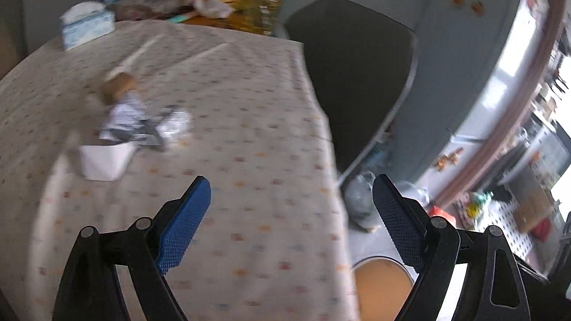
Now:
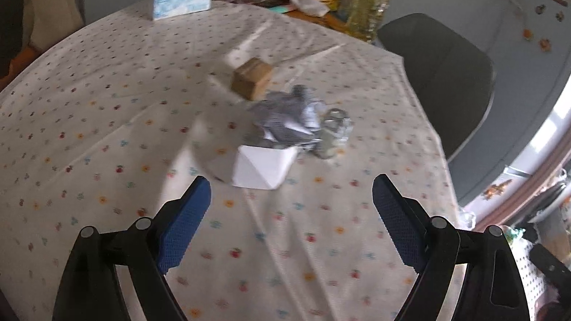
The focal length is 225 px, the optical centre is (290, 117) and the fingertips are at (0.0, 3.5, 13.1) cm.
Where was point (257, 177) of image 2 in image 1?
[97, 171]
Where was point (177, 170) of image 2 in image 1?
[56, 171]
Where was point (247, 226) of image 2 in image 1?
[92, 210]
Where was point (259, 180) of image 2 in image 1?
[101, 173]
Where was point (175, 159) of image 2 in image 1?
[54, 163]
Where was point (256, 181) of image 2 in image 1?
[99, 174]
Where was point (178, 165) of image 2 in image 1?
[57, 167]
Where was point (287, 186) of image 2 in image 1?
[127, 177]
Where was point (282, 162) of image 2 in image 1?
[116, 157]
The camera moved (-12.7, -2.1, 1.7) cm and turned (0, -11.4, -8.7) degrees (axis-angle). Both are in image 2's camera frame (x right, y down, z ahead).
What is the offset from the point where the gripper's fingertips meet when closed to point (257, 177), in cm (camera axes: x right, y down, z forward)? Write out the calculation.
Same point in image 1: (97, 171)
Lens distortion: too large to triangulate
Depth by eye ~ 16.5 cm
Right of the camera ~ -2.5 cm
Down from the camera ~ 4.6 cm
From the fingertips = (right, down, depth) - fingertips = (-2.5, 4.6, 16.5) - (0.0, 3.5, 13.1) = (-2.5, 1.1, 3.4) cm
Between the fingers? no
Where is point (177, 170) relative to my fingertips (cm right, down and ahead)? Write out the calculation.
Same point in image 1: (56, 171)
Lens distortion: too large to triangulate
Depth by eye ~ 15.3 cm
Right of the camera ~ -8.6 cm
Down from the camera ~ 4.1 cm
From the fingertips = (right, down, depth) - fingertips = (-8.6, 4.1, 15.3) - (0.0, 3.5, 13.1) = (-8.6, 0.6, 2.2) cm
Between the fingers? no
